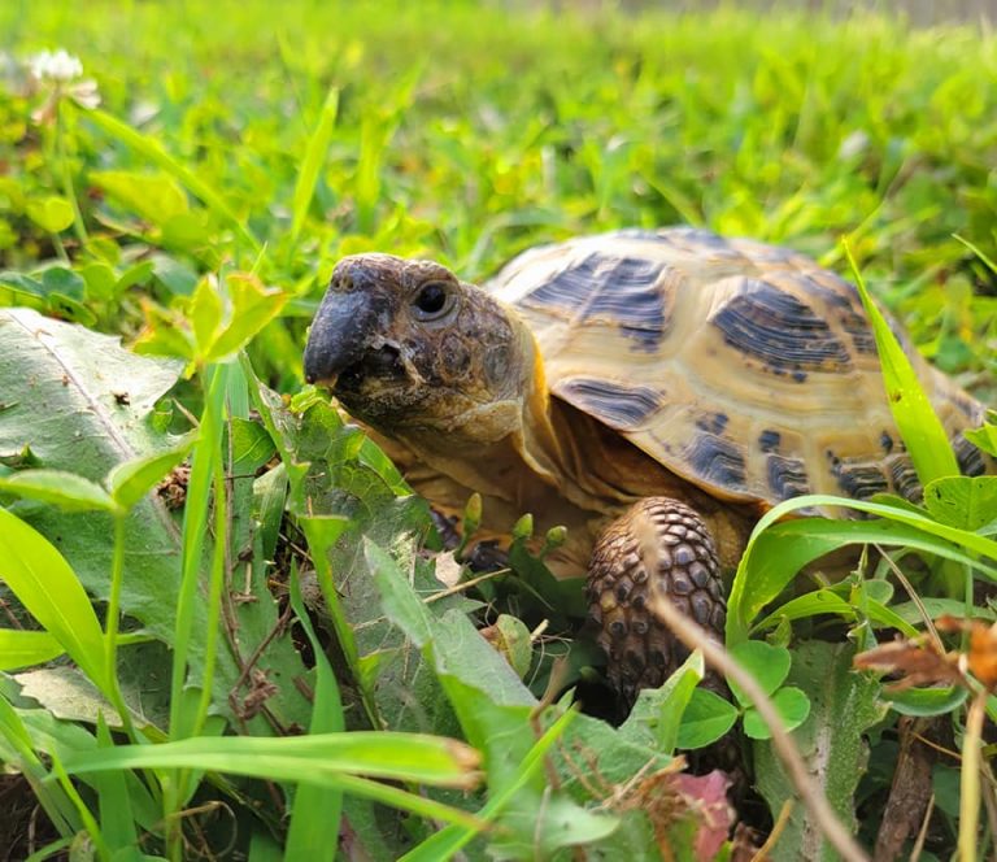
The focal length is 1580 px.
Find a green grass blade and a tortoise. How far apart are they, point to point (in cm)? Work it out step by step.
Green grass blade: at (304, 758), depth ≈ 19.4 cm
Tortoise: at (626, 404), depth ≈ 30.0 cm
Gap in the image plane ≈ 6.6 cm
Depth gap = 30.0 - 19.4 = 10.6 cm
Distance = sqrt(gap in the image plane^2 + depth gap^2) = sqrt(6.6^2 + 10.6^2) = 12.5 cm
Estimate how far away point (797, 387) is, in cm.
31.8
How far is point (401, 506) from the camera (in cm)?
25.6
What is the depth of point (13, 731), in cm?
21.3
